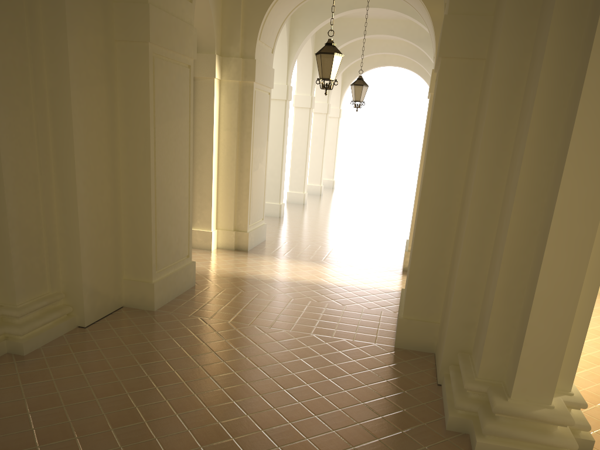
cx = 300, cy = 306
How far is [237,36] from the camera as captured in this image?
1036 cm

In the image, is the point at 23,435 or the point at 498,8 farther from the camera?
the point at 498,8

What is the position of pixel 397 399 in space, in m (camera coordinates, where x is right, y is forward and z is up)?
(1.05, 5.52, -1.00)

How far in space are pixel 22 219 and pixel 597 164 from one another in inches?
227

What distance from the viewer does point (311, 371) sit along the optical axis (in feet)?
19.8

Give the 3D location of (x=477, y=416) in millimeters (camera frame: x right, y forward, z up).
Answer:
(1732, 4997, -1066)

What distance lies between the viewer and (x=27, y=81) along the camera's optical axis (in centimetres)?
563

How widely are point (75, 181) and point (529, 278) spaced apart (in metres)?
5.14

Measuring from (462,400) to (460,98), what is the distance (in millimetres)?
3447

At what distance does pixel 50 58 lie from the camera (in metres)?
5.76

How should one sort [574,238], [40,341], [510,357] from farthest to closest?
[40,341]
[510,357]
[574,238]

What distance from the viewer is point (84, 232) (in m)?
6.45

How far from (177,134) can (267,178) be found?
901cm

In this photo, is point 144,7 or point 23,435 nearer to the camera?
point 23,435

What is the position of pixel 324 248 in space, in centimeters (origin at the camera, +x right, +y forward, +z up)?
(61, 1263, 143)

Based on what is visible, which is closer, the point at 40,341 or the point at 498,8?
the point at 498,8

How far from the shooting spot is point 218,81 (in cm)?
1063

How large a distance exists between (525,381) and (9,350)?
5488 mm

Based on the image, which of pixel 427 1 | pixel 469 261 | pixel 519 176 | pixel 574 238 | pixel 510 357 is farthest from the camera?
pixel 427 1

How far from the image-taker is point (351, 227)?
15.9 m

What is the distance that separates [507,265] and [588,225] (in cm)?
75

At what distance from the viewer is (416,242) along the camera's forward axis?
256 inches

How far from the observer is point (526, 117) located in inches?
176
